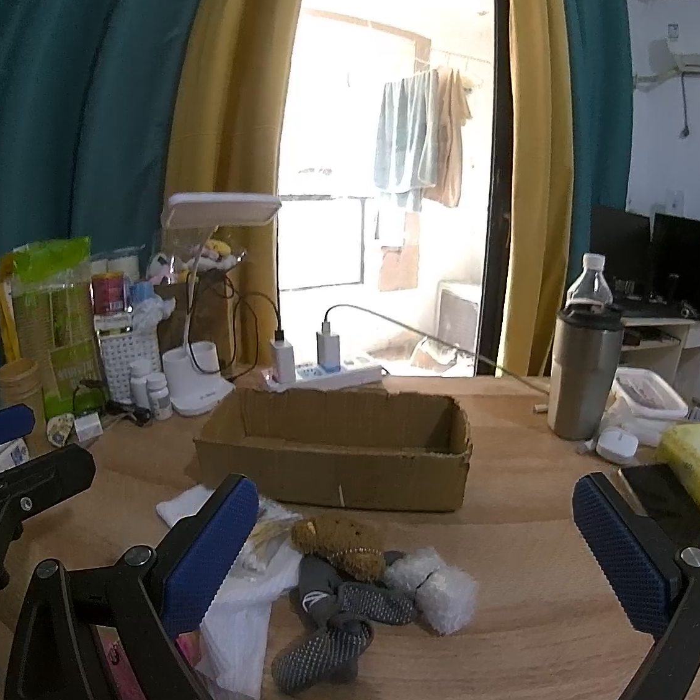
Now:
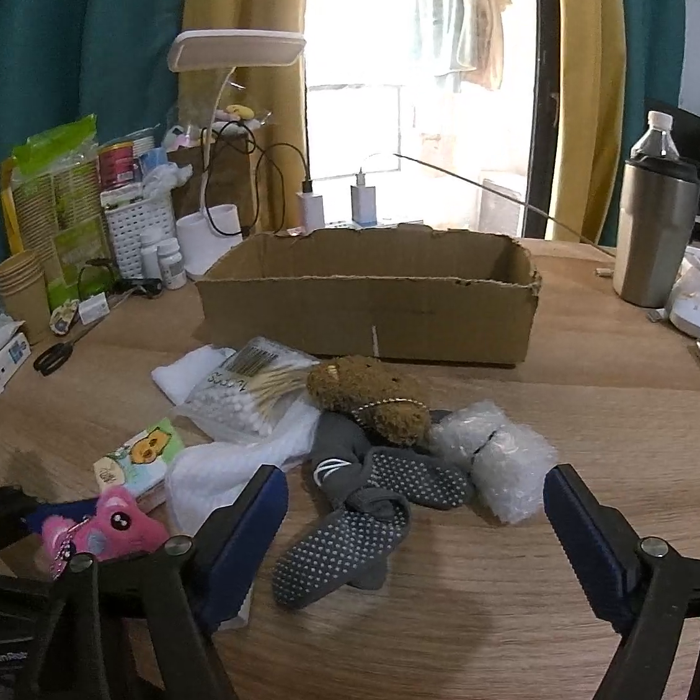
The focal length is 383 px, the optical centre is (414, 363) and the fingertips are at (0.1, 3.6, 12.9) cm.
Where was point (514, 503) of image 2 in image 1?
[447, 621]
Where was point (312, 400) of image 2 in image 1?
[295, 546]
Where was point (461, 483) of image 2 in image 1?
[408, 607]
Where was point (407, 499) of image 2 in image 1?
[370, 619]
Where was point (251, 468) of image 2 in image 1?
[258, 598]
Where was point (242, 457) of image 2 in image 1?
[251, 591]
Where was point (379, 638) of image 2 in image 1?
out of view
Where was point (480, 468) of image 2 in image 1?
[421, 598]
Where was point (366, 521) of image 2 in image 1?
[341, 635]
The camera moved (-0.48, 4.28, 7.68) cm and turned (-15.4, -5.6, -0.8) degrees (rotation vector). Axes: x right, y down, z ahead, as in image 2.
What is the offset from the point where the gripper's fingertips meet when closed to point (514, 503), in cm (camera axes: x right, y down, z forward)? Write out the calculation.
In image 1: (447, 621)
Lens distortion: noticeable, but triangulation still works here
With the camera's turn undone = (447, 621) rotated by (15.4, 5.6, 0.8) degrees = (476, 494)
Shift in x = 476 - 514 = -38 px
Pixels from centre = 476 - 414 = 62 px
Depth = (focal length · move right - pixels from centre · move ahead) / shift = (383 · (-0.48) - 62 · 7.68) / (-38) = (-183.84 - 476.16) / (-38) = -660 / (-38) = 17.4 cm
Right of the camera ≈ 4.9 cm
Down from the camera ≈ 6.8 cm
Offset = (right, down, depth) - fingertips = (4.9, 6.8, 17.4) - (0.1, 3.6, 12.9) = (4.8, 3.2, 4.5) cm
If I closed now, would that point be between the fingertips? no
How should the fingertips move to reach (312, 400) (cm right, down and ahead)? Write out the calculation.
In image 1: (295, 546)
Lens distortion: too large to triangulate
Estimated depth ≈ 22.0 cm
Right of the camera ≈ -6.0 cm
Down from the camera ≈ 2.2 cm
Offset = (right, down, depth) - fingertips = (-6.0, 2.2, 22.0) - (0.1, 3.6, 12.9) = (-6.1, -1.4, 9.1) cm
If I closed now, would that point be between the fingertips? no
